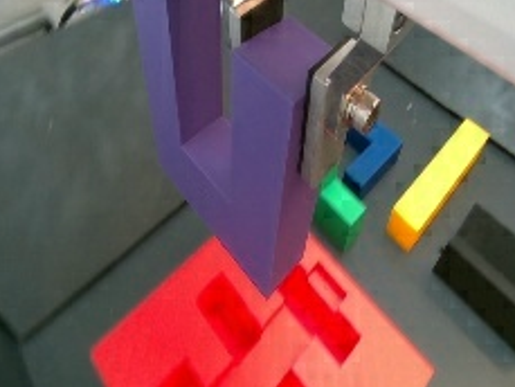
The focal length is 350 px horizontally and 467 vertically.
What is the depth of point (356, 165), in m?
0.488
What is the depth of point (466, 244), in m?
0.459
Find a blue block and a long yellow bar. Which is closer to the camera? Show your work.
Blue block: at (378, 149), depth ≈ 50.4 cm
Long yellow bar: at (417, 210), depth ≈ 44.3 cm
Comparison: 44.3 < 50.4
Closer to the camera: long yellow bar
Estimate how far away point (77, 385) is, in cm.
36.4
